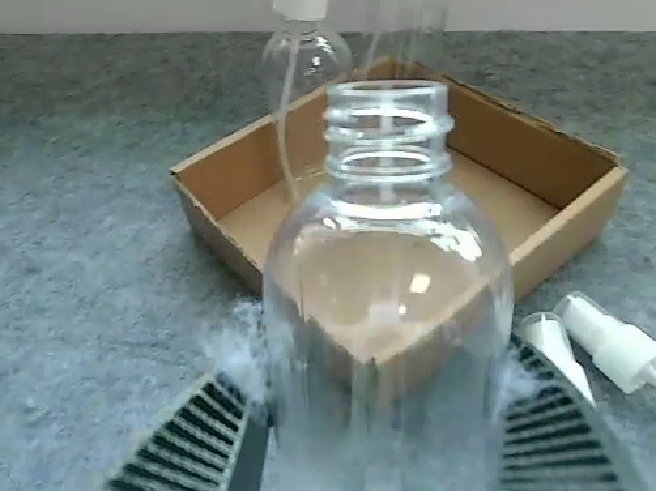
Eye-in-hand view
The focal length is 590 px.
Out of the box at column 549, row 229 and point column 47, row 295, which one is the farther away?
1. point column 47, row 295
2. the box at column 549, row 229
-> 1. point column 47, row 295
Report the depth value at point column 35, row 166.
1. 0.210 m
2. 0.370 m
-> 2. 0.370 m
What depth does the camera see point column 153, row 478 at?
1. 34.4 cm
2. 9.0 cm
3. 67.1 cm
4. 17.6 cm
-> 2. 9.0 cm
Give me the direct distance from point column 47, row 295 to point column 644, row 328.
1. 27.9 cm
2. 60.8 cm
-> 1. 27.9 cm
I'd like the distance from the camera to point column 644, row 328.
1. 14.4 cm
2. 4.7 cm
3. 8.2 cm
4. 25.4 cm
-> 4. 25.4 cm
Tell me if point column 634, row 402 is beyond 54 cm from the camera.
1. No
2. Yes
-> 1. No
